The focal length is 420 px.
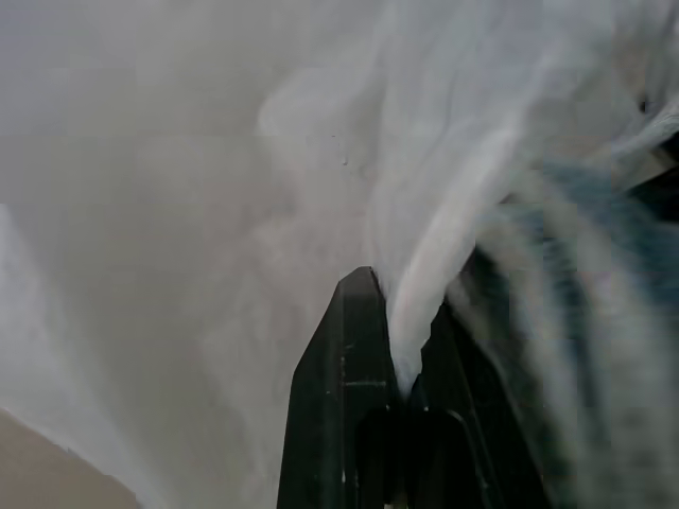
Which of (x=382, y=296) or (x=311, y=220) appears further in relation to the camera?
(x=311, y=220)

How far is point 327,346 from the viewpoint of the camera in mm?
66

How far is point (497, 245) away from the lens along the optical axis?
0.237 feet

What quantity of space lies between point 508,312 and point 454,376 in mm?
17

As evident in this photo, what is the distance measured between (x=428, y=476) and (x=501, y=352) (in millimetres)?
22

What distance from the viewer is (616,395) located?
0.215ft

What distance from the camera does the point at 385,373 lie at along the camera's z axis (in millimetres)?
62

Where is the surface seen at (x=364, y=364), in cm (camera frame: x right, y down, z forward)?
(0.4, 1.6, 6.3)

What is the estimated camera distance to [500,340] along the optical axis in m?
0.07

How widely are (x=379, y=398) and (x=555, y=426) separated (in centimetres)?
2.8

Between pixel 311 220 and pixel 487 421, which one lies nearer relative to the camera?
pixel 487 421

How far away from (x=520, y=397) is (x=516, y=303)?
0.01 meters

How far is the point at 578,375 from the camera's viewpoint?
68mm

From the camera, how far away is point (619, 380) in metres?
0.07

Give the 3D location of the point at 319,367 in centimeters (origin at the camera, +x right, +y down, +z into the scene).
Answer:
(-0.3, 1.7, 6.4)

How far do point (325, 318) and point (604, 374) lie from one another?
4.7 centimetres

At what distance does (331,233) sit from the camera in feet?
0.39

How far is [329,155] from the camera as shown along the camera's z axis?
0.12m

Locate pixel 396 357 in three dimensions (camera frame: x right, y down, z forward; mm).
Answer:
(9, 16, 65)
